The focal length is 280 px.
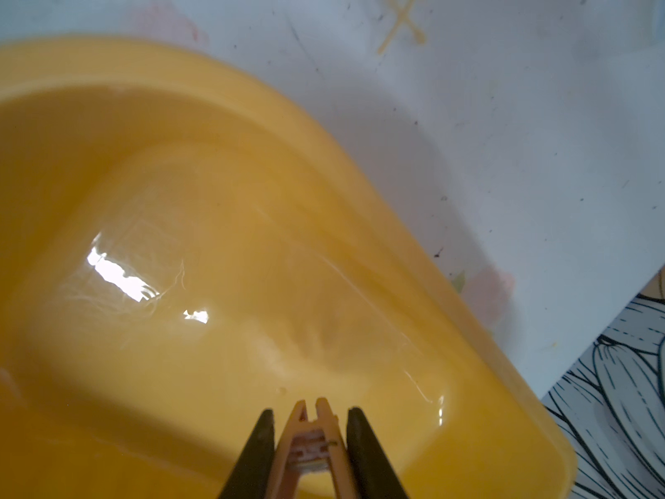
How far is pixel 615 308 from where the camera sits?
0.220 m

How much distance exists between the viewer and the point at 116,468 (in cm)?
11.5

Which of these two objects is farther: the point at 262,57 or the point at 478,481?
the point at 478,481

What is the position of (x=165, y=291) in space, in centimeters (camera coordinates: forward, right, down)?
(11.0, -7.0, 1.6)

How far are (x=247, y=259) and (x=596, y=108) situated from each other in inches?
7.47

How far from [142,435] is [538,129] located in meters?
0.240

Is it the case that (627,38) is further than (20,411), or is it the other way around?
(627,38)

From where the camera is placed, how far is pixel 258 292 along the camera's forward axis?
123 millimetres

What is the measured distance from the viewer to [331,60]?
11.0 cm

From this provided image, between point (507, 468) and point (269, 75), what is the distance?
0.661ft

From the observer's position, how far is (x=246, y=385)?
5.36 inches

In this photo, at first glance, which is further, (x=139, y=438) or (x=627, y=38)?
(x=627, y=38)

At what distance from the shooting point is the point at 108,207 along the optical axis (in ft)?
0.309

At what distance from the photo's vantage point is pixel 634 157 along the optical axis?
0.582ft

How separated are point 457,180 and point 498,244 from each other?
0.156ft

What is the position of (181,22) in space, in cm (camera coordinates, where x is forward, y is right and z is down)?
(9.1, -5.0, -7.0)

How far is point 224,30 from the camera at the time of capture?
9.6cm
